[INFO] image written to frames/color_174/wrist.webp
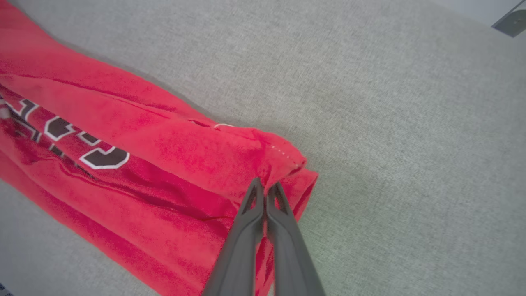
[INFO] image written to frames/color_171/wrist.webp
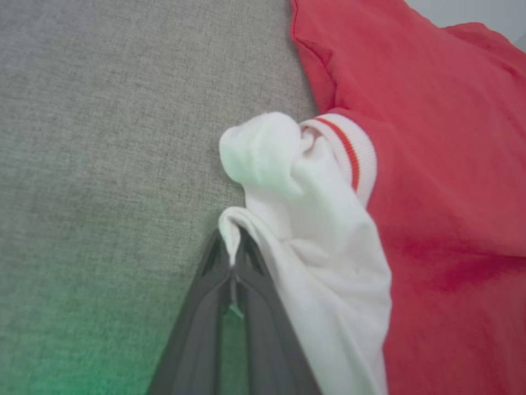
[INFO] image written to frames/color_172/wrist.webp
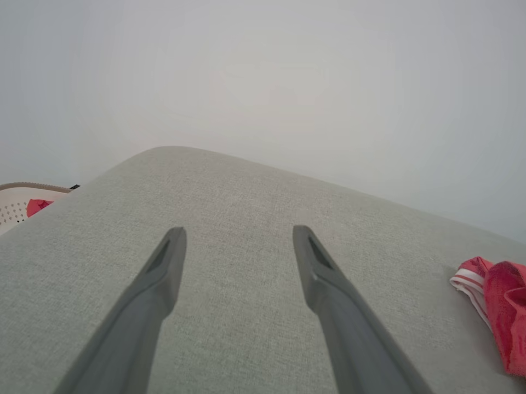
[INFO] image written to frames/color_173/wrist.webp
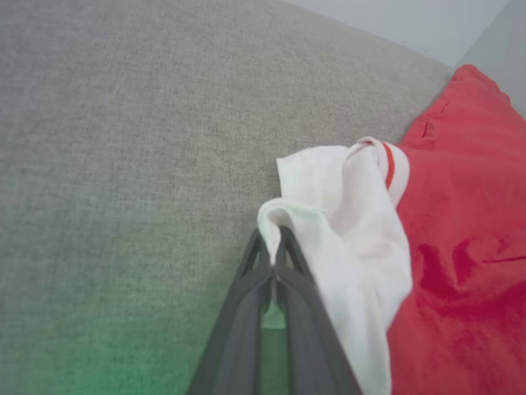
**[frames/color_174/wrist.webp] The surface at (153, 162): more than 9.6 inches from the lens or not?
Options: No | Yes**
No

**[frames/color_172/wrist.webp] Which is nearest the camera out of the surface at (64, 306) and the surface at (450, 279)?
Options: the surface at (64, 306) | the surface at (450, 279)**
the surface at (64, 306)

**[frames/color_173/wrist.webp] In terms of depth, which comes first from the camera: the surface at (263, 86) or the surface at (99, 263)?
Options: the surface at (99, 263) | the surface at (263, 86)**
the surface at (99, 263)

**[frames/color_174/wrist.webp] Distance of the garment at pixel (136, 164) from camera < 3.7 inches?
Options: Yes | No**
No

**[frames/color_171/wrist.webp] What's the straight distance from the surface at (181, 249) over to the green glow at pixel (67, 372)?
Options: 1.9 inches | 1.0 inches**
1.9 inches

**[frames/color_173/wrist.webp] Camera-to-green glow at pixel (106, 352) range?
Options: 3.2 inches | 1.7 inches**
3.2 inches

